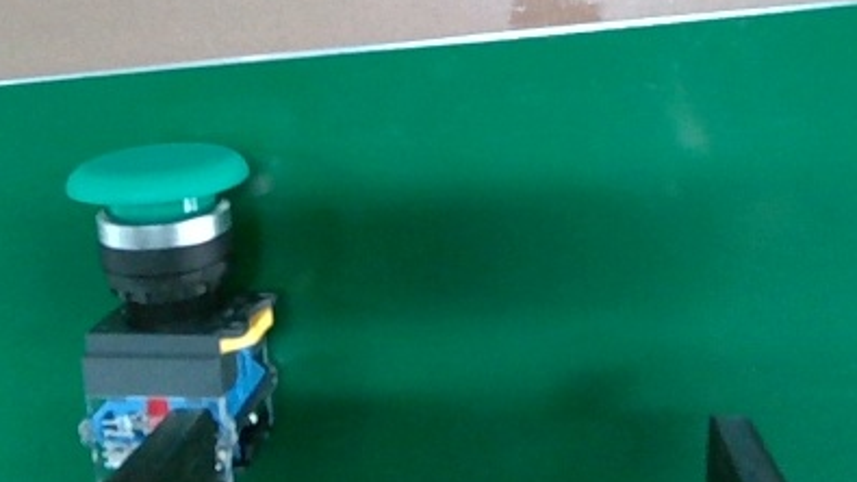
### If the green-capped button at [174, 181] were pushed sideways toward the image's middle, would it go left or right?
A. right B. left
A

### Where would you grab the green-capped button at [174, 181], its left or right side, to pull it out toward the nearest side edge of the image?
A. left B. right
A

